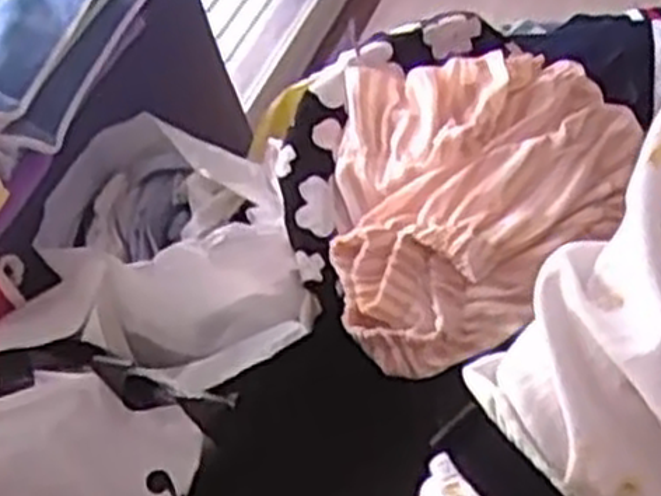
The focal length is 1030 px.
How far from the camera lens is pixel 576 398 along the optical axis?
33.4 cm

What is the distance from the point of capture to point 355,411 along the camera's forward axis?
80.6 centimetres

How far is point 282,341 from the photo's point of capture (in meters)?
0.796

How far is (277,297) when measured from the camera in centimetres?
82.3

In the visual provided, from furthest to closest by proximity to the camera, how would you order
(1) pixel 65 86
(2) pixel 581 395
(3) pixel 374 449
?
(1) pixel 65 86, (3) pixel 374 449, (2) pixel 581 395

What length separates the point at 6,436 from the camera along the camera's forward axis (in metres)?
0.709

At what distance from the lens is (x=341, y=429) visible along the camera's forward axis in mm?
797

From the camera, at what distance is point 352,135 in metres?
0.871

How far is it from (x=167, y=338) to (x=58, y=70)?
0.254 meters

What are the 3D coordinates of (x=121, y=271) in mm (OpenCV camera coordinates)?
(-166, 18, 812)

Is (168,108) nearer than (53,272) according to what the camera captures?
No

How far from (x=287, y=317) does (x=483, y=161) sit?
0.655 ft

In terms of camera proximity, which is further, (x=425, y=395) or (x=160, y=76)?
(x=160, y=76)

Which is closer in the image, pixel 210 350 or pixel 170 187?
pixel 210 350

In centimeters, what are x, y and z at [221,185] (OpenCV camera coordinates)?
(-9.6, -5.5, 91.1)

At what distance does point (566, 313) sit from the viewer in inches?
13.77

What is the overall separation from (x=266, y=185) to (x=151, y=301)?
155mm

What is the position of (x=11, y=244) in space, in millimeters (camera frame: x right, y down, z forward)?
(-269, -3, 861)

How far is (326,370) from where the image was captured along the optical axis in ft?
2.658

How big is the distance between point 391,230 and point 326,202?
0.062 m

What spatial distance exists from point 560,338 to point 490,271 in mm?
471

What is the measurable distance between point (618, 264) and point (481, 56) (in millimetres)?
555

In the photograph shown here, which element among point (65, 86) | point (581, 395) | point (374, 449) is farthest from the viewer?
point (65, 86)
